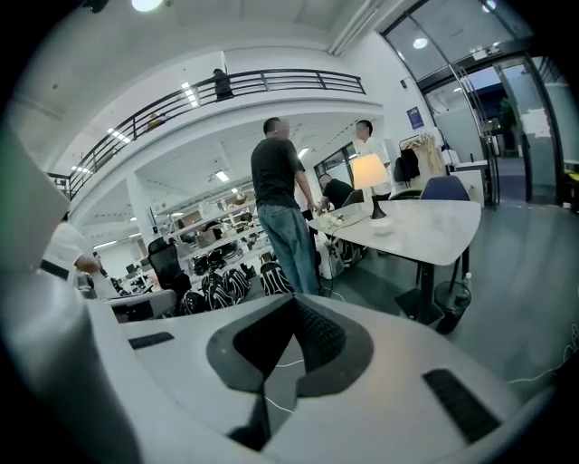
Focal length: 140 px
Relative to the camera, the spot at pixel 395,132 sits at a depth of 2.450 m.
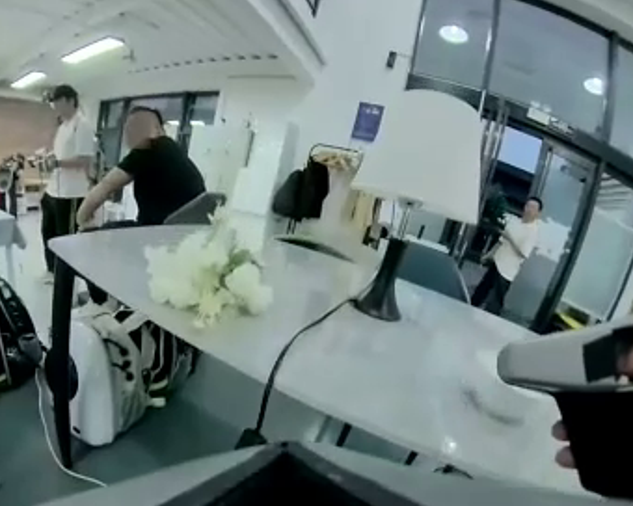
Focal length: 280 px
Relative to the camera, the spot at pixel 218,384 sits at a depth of 1.154 m.
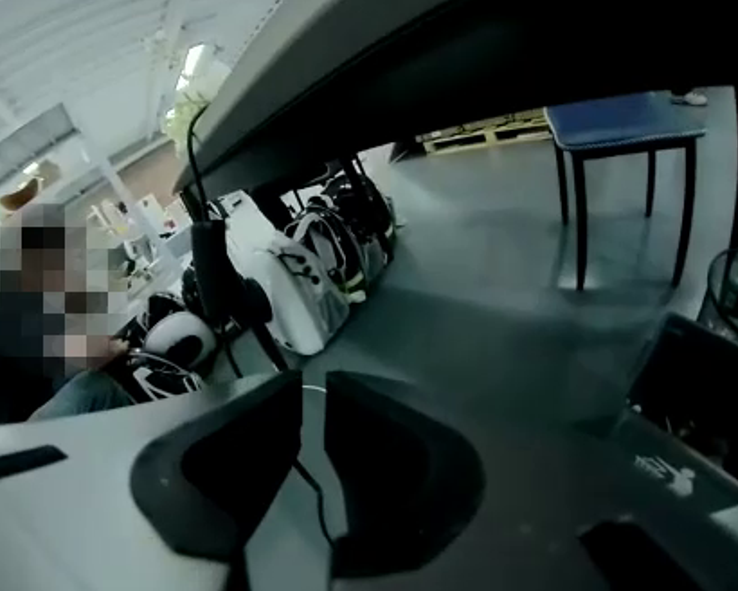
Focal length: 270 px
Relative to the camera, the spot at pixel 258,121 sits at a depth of 0.096 m.
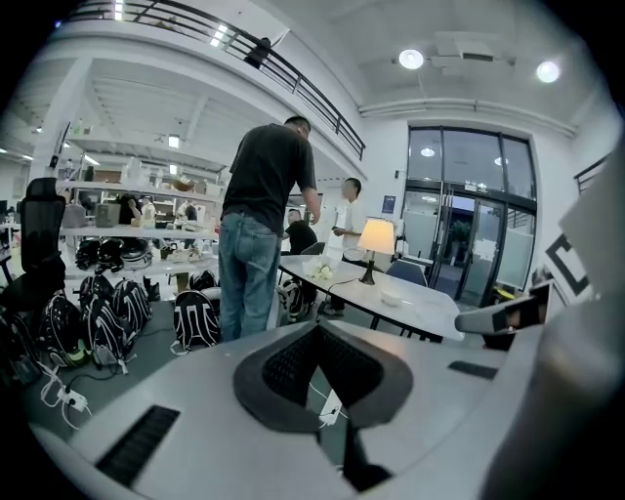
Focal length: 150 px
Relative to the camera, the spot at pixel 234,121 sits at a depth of 1.895 m.
